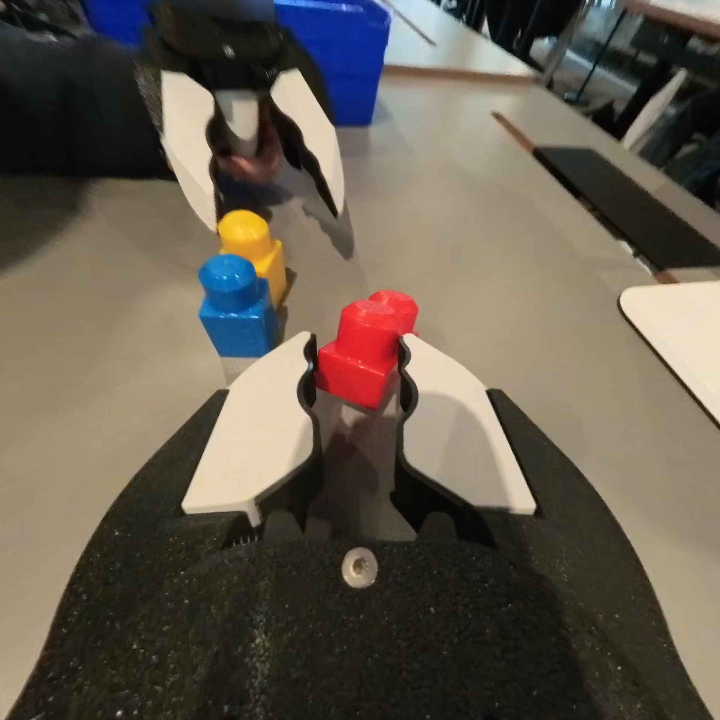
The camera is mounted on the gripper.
(1) Let me know the depth of the red block located at (366, 350).
Solution: 0.123 m
(2) Let me know the depth of the point at (269, 216).
Solution: 0.270 m
(3) Let me know the depth of the point at (334, 330).
Solution: 0.206 m
(4) Let me know the depth of the point at (268, 93).
Solution: 0.209 m
(5) Let me know the depth of the point at (82, 147).
Solution: 0.256 m
(6) Let me know the depth of the point at (421, 238).
Solution: 0.275 m
(7) Distance from camera to the point at (391, 109): does it exceed 0.3 m? Write 1 for yes and 0 for no.
Solution: 1
(8) Along the viewing direction, how far away is the point at (90, 302)?
Solution: 0.199 m
